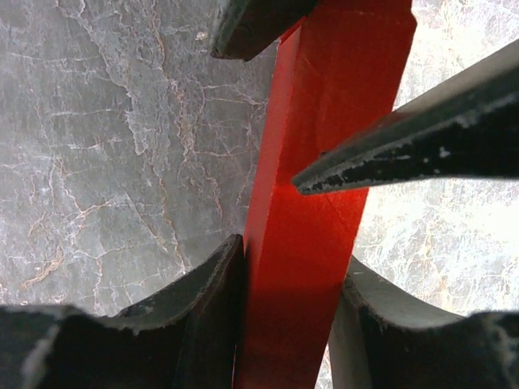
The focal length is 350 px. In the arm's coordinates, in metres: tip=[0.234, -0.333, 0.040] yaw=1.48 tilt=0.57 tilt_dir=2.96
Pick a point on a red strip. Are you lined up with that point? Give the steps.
Red strip: pixel (340, 61)
Spot straight below the gripper: (280, 239)
Offset right in the picture ≈ 0.011 m
Offset up in the picture ≈ 0.068 m
Picture right, in the arm's axes = (cos(yaw), sin(yaw)) = (cos(1.48), sin(1.48)) = (0.091, 0.996)
Picture up, in the arm's axes = (-sin(yaw), cos(yaw)) = (-0.996, 0.091)
Move = offset right · picture right + offset up · picture up = 0.011 · (0.091, 0.996) + 0.068 · (-0.996, 0.091) = (-0.067, 0.017) m
Goal = tip + move = (0.234, -0.333) + (-0.067, 0.017) = (0.167, -0.316) m
Length of the move = √((-0.067)² + 0.017²) = 0.069 m
Lined up (within 0.02 m)? 0.069 ≥ 0.02, so no
